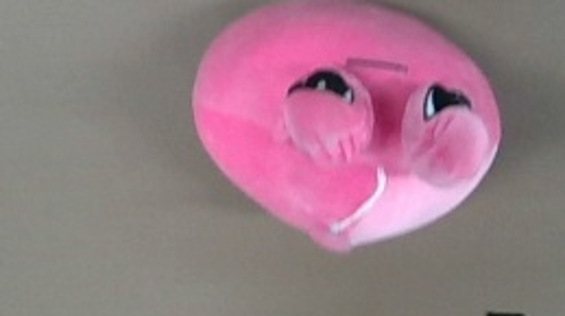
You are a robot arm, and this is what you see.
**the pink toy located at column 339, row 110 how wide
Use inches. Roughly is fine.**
7 in

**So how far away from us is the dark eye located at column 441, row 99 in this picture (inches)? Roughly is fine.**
17 in

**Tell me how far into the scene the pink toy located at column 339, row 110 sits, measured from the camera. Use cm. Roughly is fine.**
41 cm

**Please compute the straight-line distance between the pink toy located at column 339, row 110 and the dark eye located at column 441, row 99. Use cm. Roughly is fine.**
6 cm

